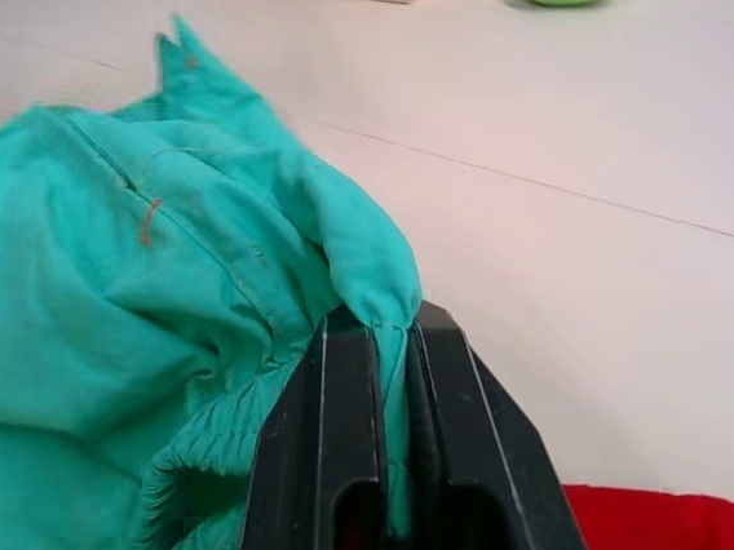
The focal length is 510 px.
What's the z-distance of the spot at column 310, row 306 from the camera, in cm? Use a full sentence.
The camera's distance to the spot at column 310, row 306 comes out to 10.6 cm.

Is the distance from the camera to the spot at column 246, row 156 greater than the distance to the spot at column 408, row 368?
yes

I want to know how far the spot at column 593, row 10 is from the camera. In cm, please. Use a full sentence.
The camera depth at the spot at column 593, row 10 is 46.5 cm.

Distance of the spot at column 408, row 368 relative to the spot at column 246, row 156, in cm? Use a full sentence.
Taking depth into account, the spot at column 246, row 156 and the spot at column 408, row 368 are 8.3 cm apart.

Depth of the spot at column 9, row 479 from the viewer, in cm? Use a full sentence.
The spot at column 9, row 479 lies at roughly 12.9 cm from the camera.

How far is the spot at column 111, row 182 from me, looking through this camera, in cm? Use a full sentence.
The z-distance from the camera to the spot at column 111, row 182 is 13.4 cm.

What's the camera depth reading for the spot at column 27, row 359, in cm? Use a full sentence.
Seen from the camera, the spot at column 27, row 359 lies at a depth of 12.5 cm.

